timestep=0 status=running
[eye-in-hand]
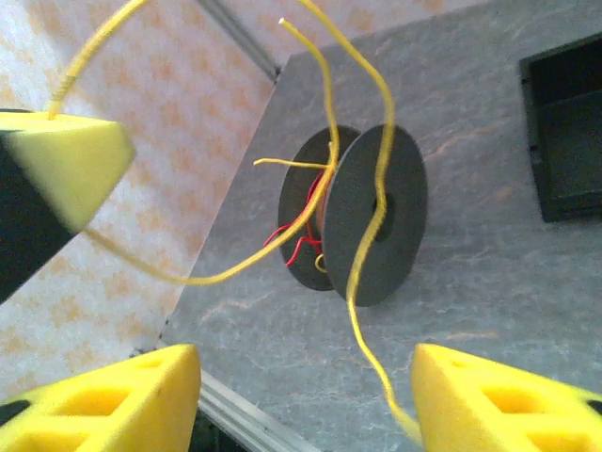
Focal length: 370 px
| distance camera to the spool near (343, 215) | 14 in |
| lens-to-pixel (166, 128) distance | 30 in |
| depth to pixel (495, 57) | 21 in |
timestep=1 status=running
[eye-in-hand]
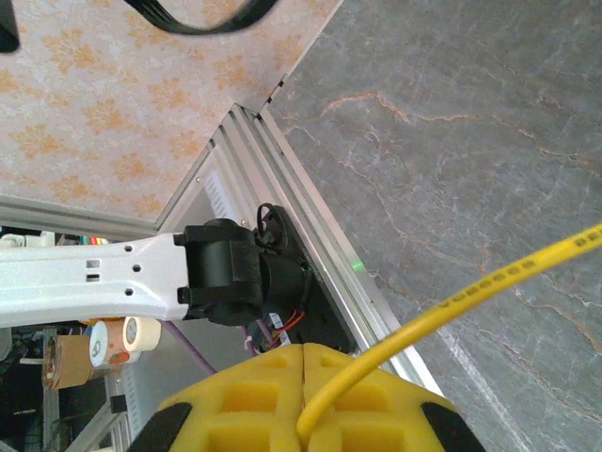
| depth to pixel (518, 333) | 10 in |
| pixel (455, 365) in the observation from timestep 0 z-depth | 3 in |
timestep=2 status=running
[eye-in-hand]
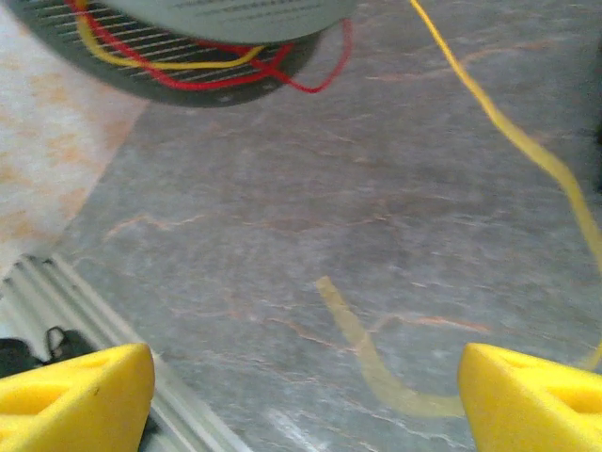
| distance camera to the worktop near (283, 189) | 16 in |
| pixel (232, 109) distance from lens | 19 in |
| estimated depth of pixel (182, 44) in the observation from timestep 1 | 19 in |
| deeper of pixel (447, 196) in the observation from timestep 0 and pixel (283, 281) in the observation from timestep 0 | Pixel (283, 281) in the observation from timestep 0 |
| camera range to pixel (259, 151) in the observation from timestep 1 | 20 in |
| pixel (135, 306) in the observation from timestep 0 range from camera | 30 in |
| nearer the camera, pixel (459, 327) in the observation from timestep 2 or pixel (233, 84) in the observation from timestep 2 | Pixel (233, 84) in the observation from timestep 2 |
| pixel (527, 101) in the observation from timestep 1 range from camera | 11 in |
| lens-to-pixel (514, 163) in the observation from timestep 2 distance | 12 in |
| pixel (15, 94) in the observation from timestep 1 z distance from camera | 17 in |
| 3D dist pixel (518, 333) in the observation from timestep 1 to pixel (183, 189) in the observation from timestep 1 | 21 in |
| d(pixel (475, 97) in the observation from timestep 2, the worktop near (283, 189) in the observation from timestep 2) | 8 in |
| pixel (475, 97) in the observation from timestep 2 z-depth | 14 in |
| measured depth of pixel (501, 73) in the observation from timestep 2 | 14 in |
